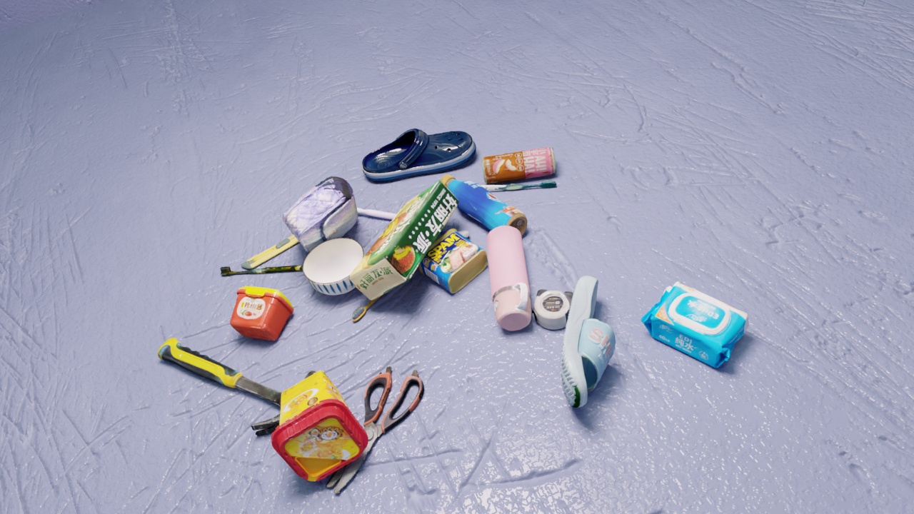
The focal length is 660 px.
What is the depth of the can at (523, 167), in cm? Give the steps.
Edges: (483, 171), (555, 160)
Actual size across the line of sight: about 14.8 cm
Size in the image = sqrt((555 - 483)^2 + (171 - 160)^2) = 73 px
Distance = focal length * actual size / size in the image = 660 * 14.8 / 73 = 133.8 cm
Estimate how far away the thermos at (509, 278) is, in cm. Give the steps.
Edges: (500, 226), (516, 331)
Actual size across the line of sight: about 18.3 cm
Size in the image = sqrt((516 - 500)^2 + (331 - 226)^2) = 106 px
Distance = focal length * actual size / size in the image = 660 * 18.3 / 106 = 113.9 cm
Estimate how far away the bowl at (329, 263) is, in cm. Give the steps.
Edges: (303, 261), (361, 261)
Actual size across the line of sight: about 10.6 cm
Size in the image = 361 - 303 = 58 px
Distance = focal length * actual size / size in the image = 660 * 10.6 / 58 = 120.6 cm
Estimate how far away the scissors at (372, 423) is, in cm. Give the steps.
Edges: (421, 378), (326, 487)
Actual size across the line of sight: about 22.3 cm
Size in the image = sqrt((421 - 326)^2 + (487 - 378)^2) = 145 px
Distance = focal length * actual size / size in the image = 660 * 22.3 / 145 = 101.5 cm
